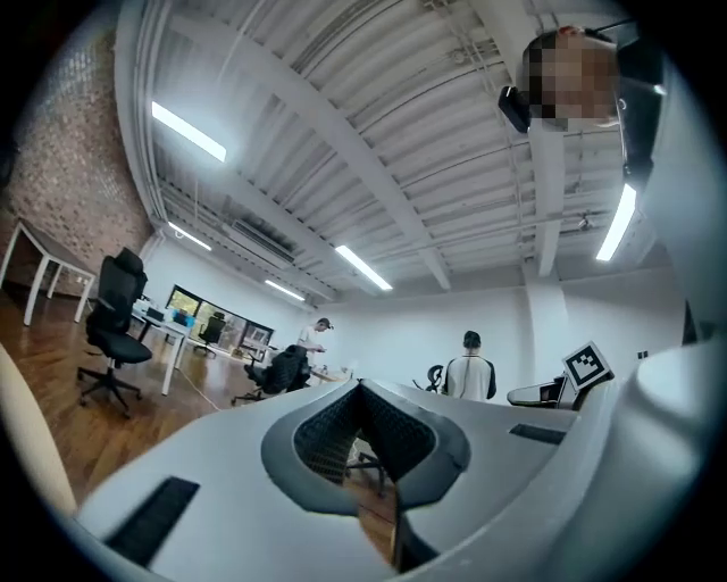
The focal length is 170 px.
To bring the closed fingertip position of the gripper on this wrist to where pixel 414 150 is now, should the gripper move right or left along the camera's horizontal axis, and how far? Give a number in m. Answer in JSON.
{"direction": "right", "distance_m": 0.501}

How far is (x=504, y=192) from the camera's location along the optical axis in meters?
1.437

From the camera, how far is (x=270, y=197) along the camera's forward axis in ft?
7.648

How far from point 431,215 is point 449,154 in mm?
829

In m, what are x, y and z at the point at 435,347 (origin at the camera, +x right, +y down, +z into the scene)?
(1.289, 1.026, 2.808)

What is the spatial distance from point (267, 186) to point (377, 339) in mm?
3503

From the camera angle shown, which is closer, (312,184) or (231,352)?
(312,184)

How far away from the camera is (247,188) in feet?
6.793

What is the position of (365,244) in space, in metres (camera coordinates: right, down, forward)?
(0.051, -0.778, 2.978)

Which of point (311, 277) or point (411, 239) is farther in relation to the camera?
point (311, 277)

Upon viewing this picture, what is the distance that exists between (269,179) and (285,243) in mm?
1622

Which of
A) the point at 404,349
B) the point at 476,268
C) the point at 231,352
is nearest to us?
the point at 476,268

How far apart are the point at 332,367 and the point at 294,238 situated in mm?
3207

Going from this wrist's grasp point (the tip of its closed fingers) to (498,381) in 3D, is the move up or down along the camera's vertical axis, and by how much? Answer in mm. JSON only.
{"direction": "down", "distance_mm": 1287}

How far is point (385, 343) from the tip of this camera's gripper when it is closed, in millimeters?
3598

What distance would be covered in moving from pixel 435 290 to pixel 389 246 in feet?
4.230

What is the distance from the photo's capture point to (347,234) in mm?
2837

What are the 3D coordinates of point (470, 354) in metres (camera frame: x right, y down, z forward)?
(1.061, 0.638, 1.463)

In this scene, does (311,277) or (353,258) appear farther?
(311,277)

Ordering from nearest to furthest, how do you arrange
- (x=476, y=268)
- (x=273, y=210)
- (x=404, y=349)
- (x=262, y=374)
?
(x=262, y=374), (x=273, y=210), (x=476, y=268), (x=404, y=349)

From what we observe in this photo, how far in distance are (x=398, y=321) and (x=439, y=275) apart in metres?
1.334

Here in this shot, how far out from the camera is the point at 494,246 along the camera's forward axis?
2172mm

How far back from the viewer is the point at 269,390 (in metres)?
1.881

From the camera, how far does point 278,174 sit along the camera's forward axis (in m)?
1.929

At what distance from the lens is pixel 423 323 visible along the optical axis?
3.159m

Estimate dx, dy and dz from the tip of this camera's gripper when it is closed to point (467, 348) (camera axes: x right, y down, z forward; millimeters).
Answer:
(1040, 540, 1402)

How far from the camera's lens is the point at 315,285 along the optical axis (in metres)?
4.888
